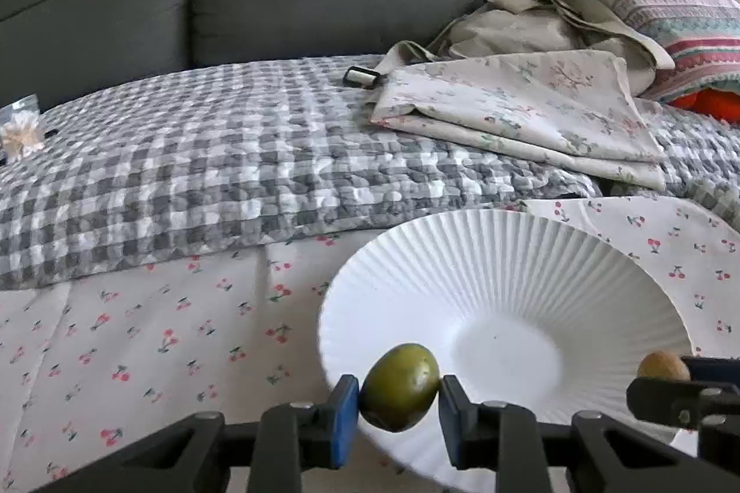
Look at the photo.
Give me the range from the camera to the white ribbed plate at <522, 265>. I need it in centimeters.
Roughly 28.9 centimeters.
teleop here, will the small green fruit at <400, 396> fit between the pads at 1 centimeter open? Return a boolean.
False
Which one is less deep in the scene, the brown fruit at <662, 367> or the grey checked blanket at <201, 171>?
The brown fruit.
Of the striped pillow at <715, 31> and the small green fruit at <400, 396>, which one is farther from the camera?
The striped pillow.
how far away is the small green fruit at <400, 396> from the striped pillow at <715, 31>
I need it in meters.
Roughly 0.672 meters.
